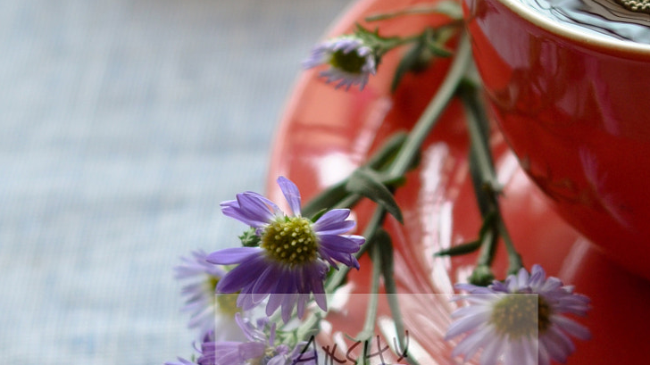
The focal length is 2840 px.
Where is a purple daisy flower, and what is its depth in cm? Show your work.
Pixel: (286, 253)
Edge pixels: (222, 280), (354, 225)
Span in pixels = √((354 - 222)² + (280 - 225)²) = 143 px
Actual span ≈ 2.0 cm
Distance = focal length · actual span / span in pixels = 2840 · 2.0 / 143 = 39.7 cm
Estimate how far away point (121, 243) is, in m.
0.462
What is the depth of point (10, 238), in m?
0.467
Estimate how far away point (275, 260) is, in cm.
39.2
